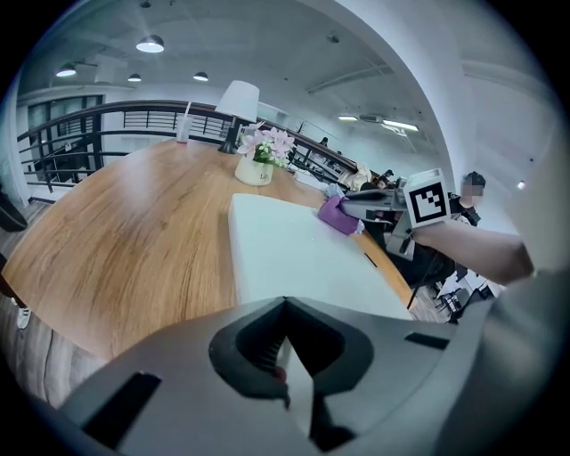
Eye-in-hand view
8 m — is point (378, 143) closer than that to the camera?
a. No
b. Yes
b
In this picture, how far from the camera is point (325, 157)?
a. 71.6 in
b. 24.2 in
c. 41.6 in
c
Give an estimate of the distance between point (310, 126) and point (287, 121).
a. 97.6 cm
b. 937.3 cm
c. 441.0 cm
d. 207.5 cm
a
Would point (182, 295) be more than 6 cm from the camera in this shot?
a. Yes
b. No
a
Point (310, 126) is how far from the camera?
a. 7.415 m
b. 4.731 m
b
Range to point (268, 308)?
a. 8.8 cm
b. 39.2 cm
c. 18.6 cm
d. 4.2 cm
a
